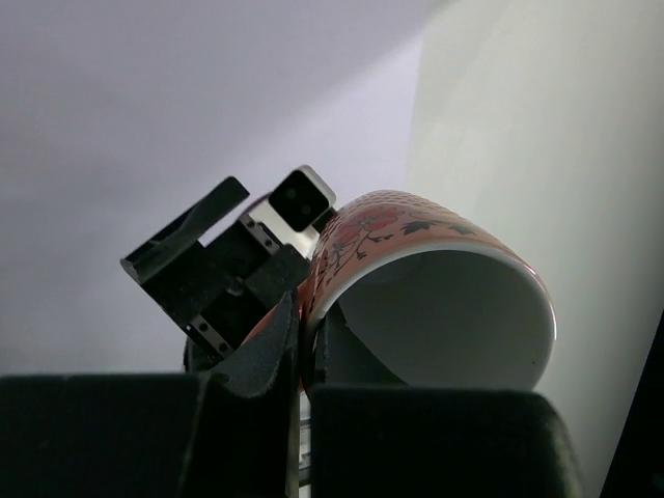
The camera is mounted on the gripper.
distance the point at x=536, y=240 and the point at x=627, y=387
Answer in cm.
About 91.0 cm apart.
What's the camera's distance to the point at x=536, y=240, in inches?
Around 44.2 in.
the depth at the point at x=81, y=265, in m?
Estimated at 0.659 m.
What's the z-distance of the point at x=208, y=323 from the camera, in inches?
Roughly 11.5 in from the viewpoint.
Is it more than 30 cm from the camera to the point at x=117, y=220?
yes
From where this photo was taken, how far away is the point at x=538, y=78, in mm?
That's 956 mm.
